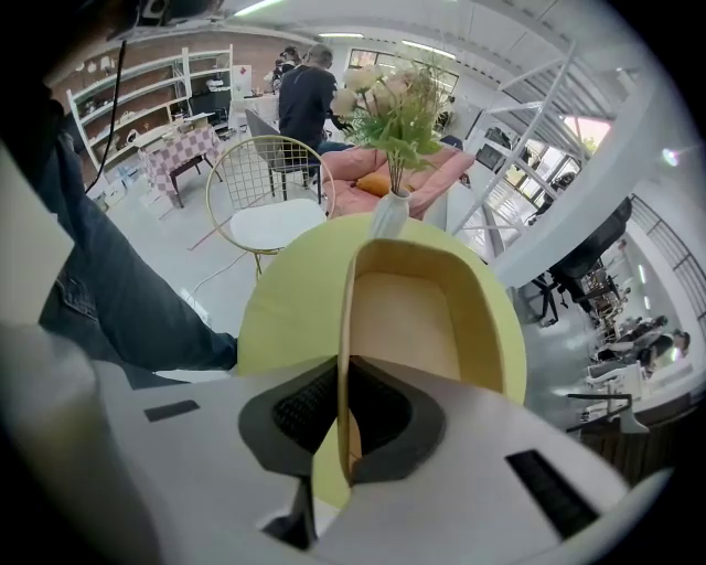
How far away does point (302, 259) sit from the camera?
29.2 cm

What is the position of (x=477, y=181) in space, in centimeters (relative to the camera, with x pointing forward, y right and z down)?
(135.0, 134.4, -98.5)

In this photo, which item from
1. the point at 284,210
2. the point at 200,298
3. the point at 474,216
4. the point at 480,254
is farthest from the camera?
the point at 474,216

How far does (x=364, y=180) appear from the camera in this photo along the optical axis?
993mm

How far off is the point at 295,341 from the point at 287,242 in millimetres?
489

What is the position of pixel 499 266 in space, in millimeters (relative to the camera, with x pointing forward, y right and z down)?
(1076, 1215, -75)

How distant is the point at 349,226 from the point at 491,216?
2592mm

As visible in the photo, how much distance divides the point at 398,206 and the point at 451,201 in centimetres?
233.6

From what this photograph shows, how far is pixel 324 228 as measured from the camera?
13.33 inches

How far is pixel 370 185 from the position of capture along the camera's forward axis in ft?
3.220

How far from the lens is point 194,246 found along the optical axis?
40.33 inches

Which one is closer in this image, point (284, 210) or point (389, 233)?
point (389, 233)

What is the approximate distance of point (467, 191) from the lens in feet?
7.716

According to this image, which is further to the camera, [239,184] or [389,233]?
[239,184]

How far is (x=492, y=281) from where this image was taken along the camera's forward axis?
1.154 ft

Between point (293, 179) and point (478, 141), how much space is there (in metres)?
5.089

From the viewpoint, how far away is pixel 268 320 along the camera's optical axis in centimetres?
22.8

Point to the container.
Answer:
(403, 321)
